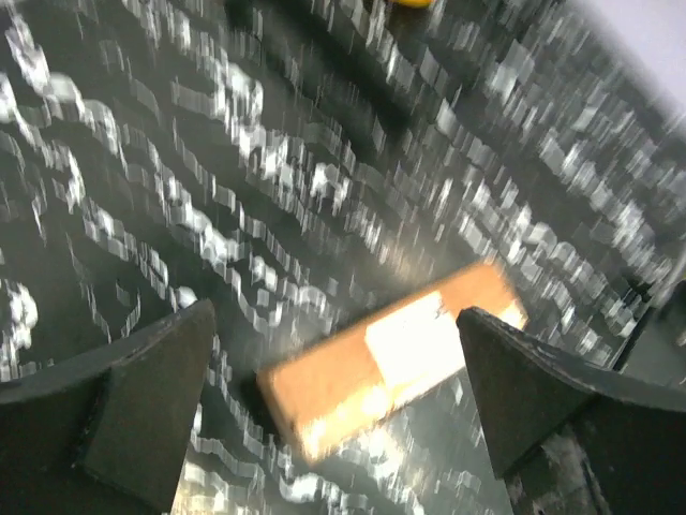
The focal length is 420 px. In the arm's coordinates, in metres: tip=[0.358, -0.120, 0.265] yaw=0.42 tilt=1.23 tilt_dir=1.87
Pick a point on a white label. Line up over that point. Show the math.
White label: pixel (413, 343)
Where the gripper would land: (255, 371)
Offset right in the picture ~ 0.120 m
Offset up in the picture ~ 0.021 m
Picture right, in the arm's axes = (cos(yaw), sin(yaw)) = (cos(0.42), sin(0.42)) = (0.913, 0.408)
Picture up, in the arm's axes = (-sin(yaw), cos(yaw)) = (-0.408, 0.913)
Move = offset right * picture right + offset up * picture up = 0.120 * (0.913, 0.408) + 0.021 * (-0.408, 0.913) = (0.101, 0.068) m
Target = tip + move = (0.358, -0.120) + (0.101, 0.068) = (0.459, -0.052) m
Length of the move = sqrt(0.101**2 + 0.068**2) = 0.122 m
Lined up before the move (within 0.02 m)? 0.122 >= 0.02, so no
